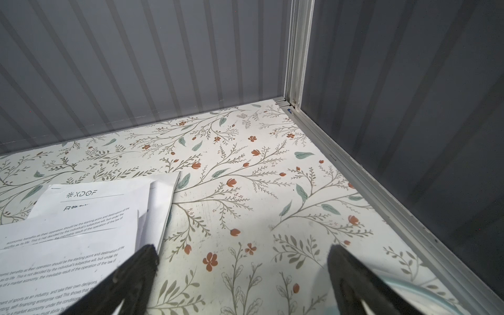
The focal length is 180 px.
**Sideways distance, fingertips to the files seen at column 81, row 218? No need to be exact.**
Left 222 millimetres.

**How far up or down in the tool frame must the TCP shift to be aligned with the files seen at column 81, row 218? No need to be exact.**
Down 98 millimetres.

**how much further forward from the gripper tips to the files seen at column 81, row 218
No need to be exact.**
122 millimetres.

